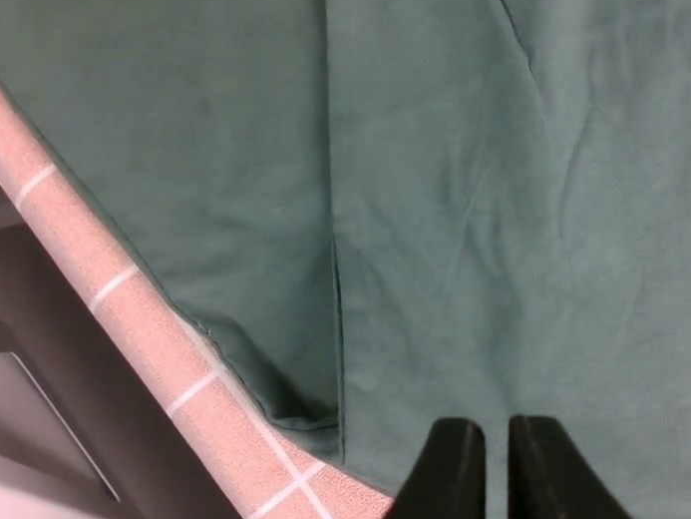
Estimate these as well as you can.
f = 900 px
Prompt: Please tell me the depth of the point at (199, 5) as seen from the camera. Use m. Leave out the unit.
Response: 0.346

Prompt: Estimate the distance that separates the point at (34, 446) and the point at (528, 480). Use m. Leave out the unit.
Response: 0.476

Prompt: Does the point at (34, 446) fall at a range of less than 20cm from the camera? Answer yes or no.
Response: no

